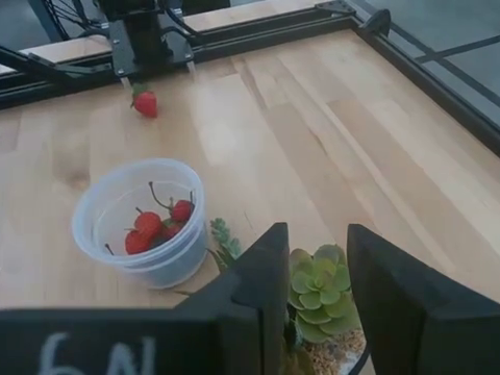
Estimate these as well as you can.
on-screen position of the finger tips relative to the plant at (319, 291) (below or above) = above
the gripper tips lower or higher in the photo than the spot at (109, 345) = higher
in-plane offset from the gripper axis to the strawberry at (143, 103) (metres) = 0.219 to the left; 0.001 up
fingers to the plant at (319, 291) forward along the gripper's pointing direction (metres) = 0.098
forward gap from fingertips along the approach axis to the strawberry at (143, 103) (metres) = 0.390
